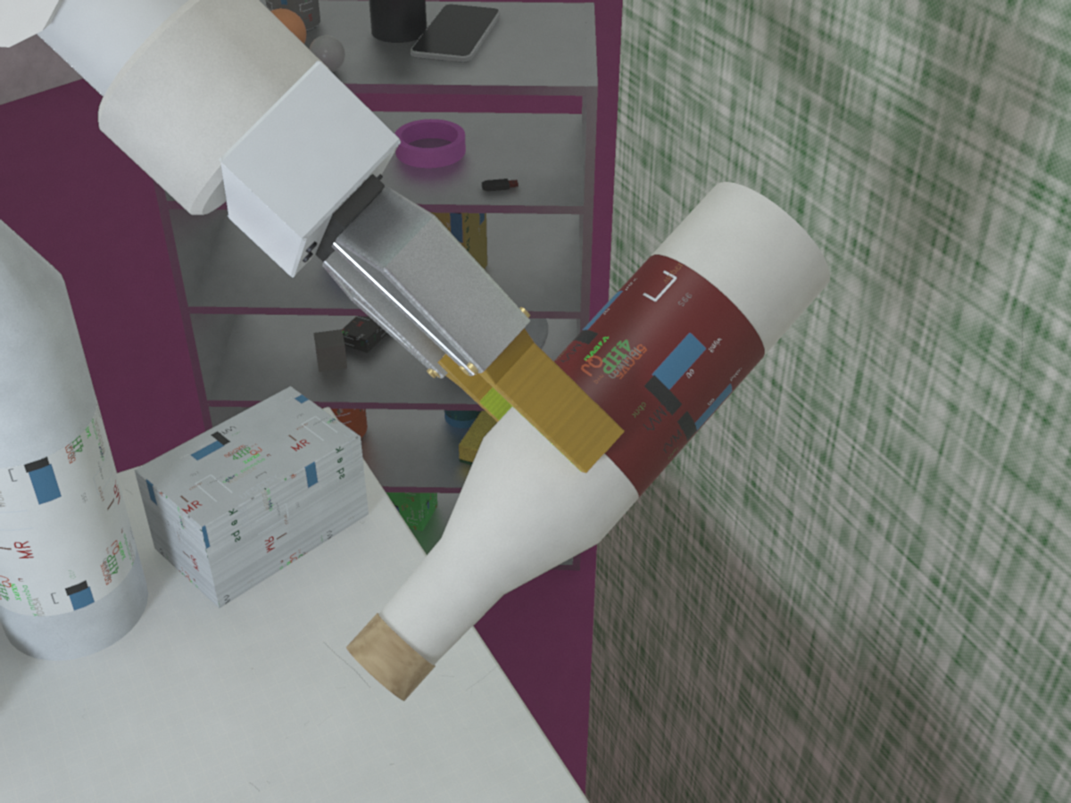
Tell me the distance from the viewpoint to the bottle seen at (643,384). 467 mm
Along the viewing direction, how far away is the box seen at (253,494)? 777 mm
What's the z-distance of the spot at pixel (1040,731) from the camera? 729 mm
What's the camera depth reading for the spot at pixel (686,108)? 864 mm
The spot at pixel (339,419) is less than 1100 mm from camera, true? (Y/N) N
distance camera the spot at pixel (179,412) 2301 mm
